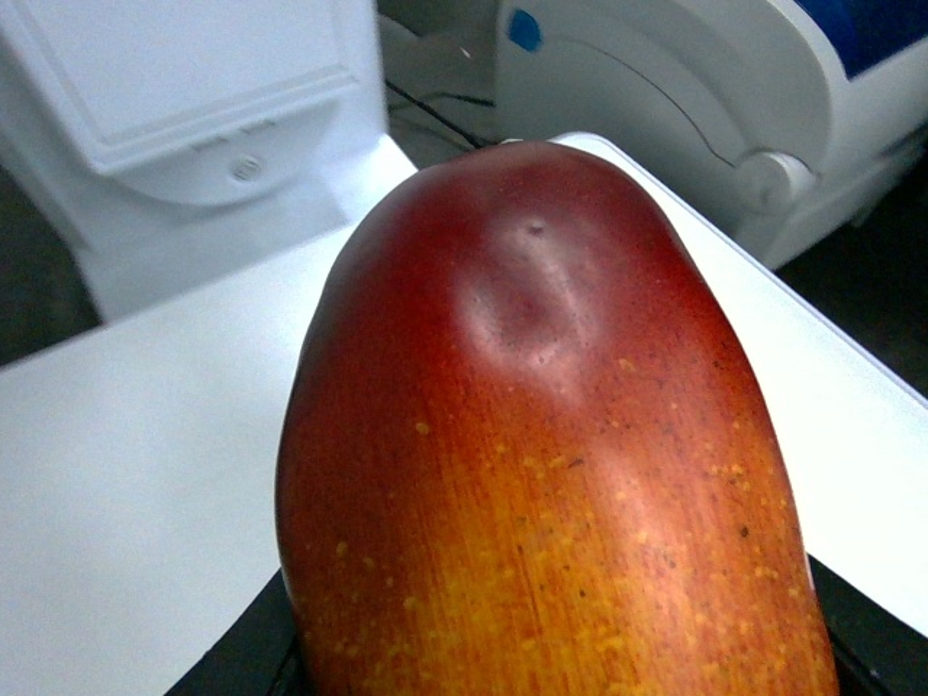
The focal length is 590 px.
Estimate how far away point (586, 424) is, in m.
0.06
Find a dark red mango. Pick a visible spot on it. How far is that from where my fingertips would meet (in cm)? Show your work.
Where the fingertips would meet: at (528, 491), depth ≈ 10.0 cm
Dark red mango: at (544, 451), depth ≈ 6.0 cm
Forward = object depth - fingertip depth = 6.0 - 10.0 = -4.0 cm
Right of the fingertips ≈ -0.2 cm
Down from the fingertips ≈ -1.3 cm
Straight-line distance = √(forward² + right² + down²) = √((-4.0)² + (-0.2)² + (-1.3)²) = 4.2 cm
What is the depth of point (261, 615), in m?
0.07
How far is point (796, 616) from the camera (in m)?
0.06
